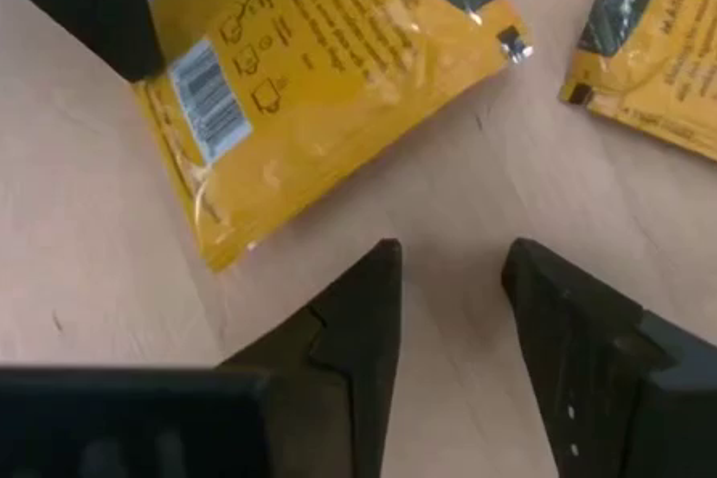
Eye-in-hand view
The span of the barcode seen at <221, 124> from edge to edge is 11 mm.
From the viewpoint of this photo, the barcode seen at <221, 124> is 105 mm away.
